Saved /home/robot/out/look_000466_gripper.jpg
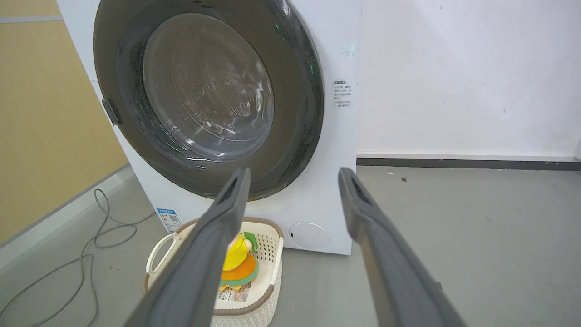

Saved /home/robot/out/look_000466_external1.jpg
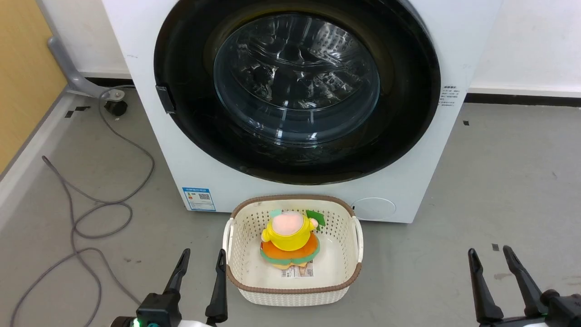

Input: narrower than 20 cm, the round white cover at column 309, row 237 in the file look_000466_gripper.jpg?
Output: Yes.
